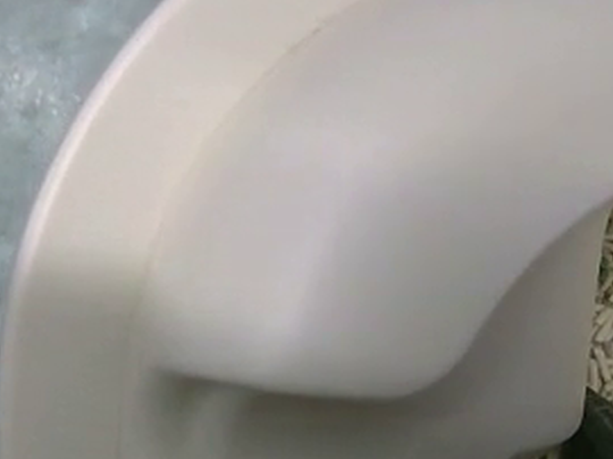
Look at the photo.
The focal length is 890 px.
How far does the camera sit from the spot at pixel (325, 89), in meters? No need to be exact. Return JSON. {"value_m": 0.09}
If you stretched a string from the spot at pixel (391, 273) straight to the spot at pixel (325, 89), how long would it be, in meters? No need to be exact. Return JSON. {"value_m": 0.02}
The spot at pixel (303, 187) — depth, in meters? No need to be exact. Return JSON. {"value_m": 0.09}
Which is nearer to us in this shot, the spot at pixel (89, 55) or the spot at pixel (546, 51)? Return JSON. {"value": "spot at pixel (546, 51)"}
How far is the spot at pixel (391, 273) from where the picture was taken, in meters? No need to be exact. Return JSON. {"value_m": 0.09}
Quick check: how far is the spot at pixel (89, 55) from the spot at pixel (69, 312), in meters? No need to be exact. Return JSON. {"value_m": 0.18}
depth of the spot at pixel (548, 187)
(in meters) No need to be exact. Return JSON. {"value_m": 0.09}
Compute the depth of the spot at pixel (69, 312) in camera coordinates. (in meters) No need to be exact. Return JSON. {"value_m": 0.09}
